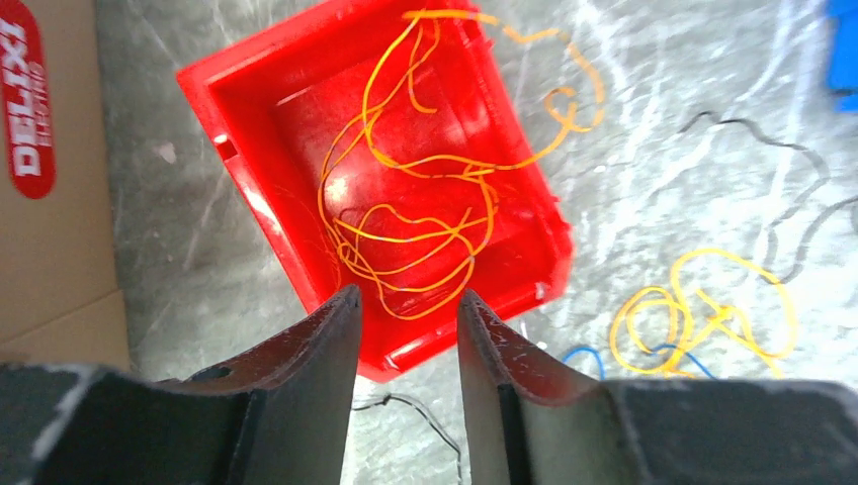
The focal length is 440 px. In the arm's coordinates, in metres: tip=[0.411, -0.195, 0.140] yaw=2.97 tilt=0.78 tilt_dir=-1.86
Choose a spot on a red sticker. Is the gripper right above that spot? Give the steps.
Red sticker: at (27, 130)
Where the gripper would land: (395, 250)
Error right in the picture: about -0.155 m
Error up in the picture: about 0.058 m
Picture right, in the arm's axes = (cos(yaw), sin(yaw)) = (cos(2.97), sin(2.97)) = (-0.985, 0.171)
Picture up, in the arm's axes = (-sin(yaw), cos(yaw)) = (-0.171, -0.985)
Move = error right * picture right + error up * picture up = -0.155 * (-0.985, 0.171) + 0.058 * (-0.171, -0.985) = (0.143, -0.084) m
Goal = tip + move = (0.411, -0.195) + (0.143, -0.084) = (0.554, -0.279) m
Length of the move = sqrt(0.143^2 + (-0.084)^2) = 0.166 m
Lined up (within 0.02 m)? 0.166 >= 0.02, so no
